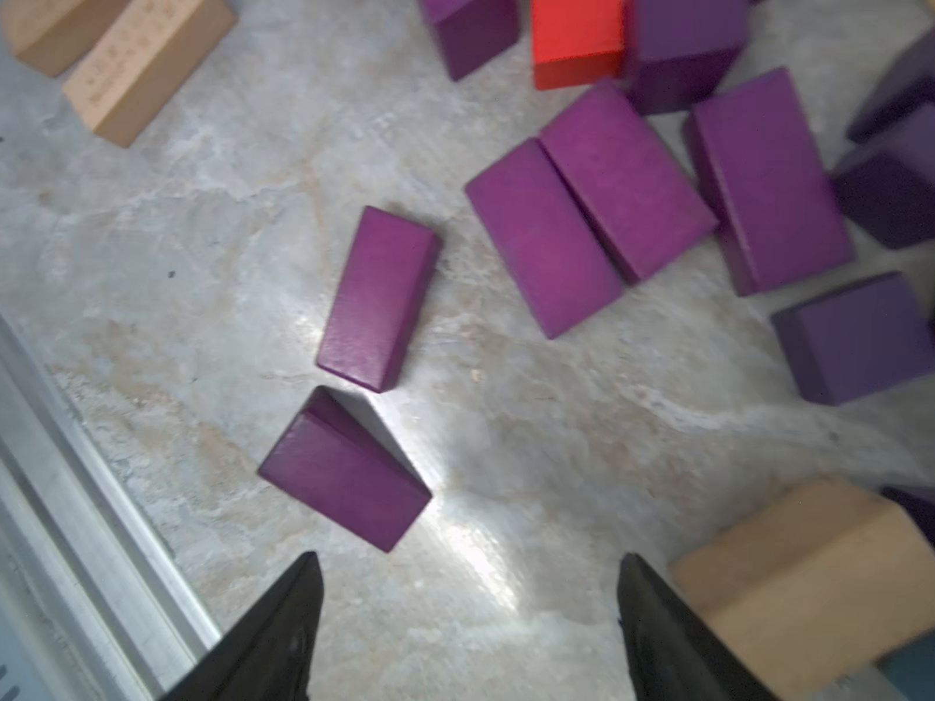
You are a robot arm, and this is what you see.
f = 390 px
Need to know how long the purple cube seen at [650, 215] is before moving on. In centimeters, please.
Answer:
About 6.1 cm.
Can you tell how far the orange block seen at [575, 27] is from the camera (centimeters)?
Answer:
Maybe 13.8 cm.
